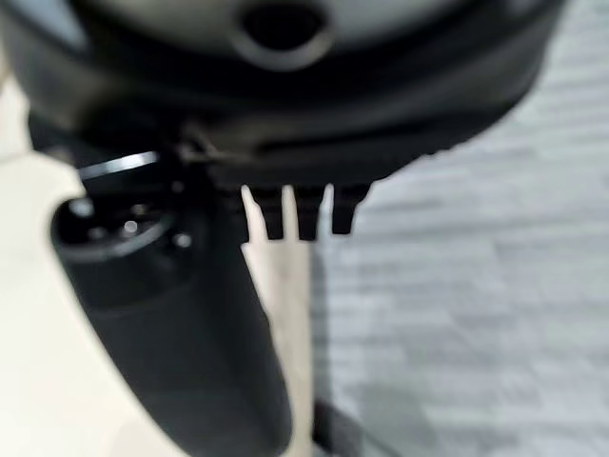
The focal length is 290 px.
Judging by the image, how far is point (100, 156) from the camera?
59 millimetres

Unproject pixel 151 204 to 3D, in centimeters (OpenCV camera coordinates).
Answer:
(-3.5, -0.8, 6.7)

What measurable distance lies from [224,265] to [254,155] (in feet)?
0.10

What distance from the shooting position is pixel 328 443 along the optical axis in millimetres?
544

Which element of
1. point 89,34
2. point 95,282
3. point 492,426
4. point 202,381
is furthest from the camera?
point 492,426

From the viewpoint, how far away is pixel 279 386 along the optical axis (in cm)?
10.7

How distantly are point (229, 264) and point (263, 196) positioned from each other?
40 mm

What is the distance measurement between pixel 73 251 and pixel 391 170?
7.5 cm

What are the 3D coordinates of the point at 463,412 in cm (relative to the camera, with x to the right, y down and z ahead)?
(28.6, 31.1, 51.4)

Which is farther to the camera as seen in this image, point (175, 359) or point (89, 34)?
point (175, 359)

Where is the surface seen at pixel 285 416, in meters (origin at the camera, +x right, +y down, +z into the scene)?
(-0.007, 0.070, 0.114)

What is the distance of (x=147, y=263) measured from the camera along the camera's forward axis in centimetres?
6.3

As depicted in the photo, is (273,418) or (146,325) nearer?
(146,325)

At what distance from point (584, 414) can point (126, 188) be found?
28.13 inches

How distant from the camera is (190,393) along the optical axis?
0.279 feet

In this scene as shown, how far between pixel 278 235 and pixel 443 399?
562 mm

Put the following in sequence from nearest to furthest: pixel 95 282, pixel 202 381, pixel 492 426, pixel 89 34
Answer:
pixel 89 34 → pixel 95 282 → pixel 202 381 → pixel 492 426

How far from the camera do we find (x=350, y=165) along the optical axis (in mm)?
69

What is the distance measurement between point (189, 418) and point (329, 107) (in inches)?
3.85

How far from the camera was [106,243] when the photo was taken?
0.06m

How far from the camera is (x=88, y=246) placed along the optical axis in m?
0.06

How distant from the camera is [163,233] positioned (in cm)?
6.5

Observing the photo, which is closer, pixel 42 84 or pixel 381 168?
pixel 42 84
